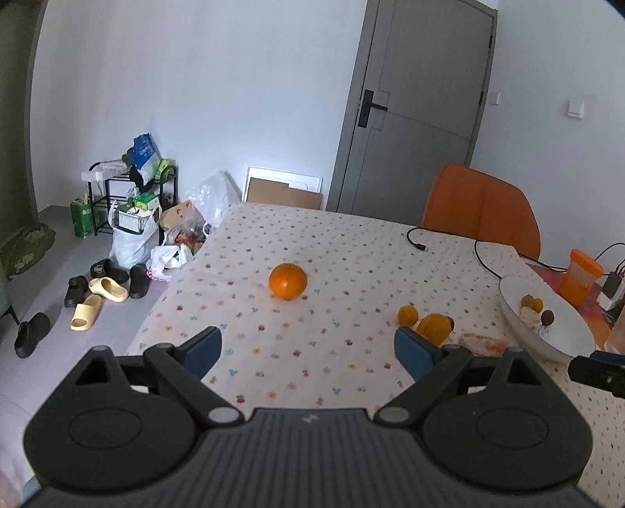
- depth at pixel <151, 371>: 7.8 centimetres.
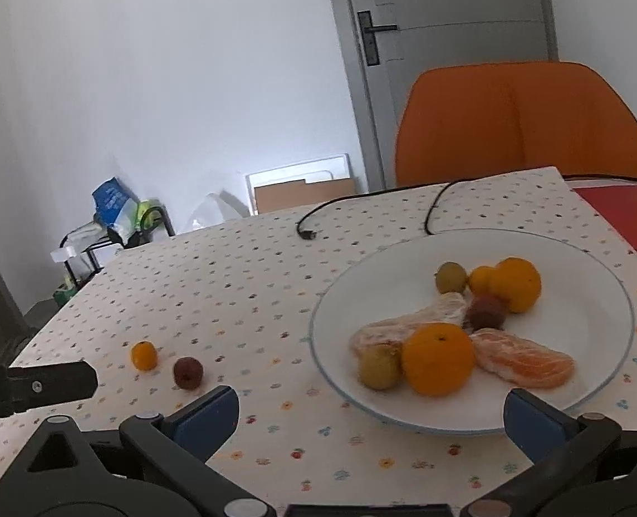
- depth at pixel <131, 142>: 184.3 centimetres.
